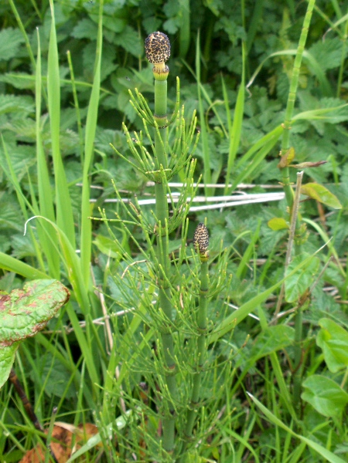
Q: the brown speckled cone located at (157,48), width
(Unit: centimeters)
A: 1.5 cm.
Q: Guess the length of the horsetail plant located at (161,229). (Unit: centimeters)
A: 30.2 cm.
Q: What's the actual width across the green grass blade located at (44,182)? (Unit: centimeters)
A: 0.9 cm.
Q: I'm wondering how far the horsetail plant located at (161,229) is from the green grass blade located at (44,182). (Unit: centimeters)
A: 19.8 cm.
Q: Give an estimate of the overall length of the green hollow stem located at (163,268). (Unit: centimeters)
A: 26.6 cm.
Q: Quick one: the green hollow stem located at (163,268) or the brown speckled cone located at (157,48), which is farther out from the camera?
A: The green hollow stem.
Q: I'm about to grab the green hollow stem located at (163,268). How wide is it? (Unit: centimeters)
A: 0.7 cm.
Q: What's the range from the camera to the horsetail plant located at (161,229)? (Unit: centimeters)
A: 52.6 cm.
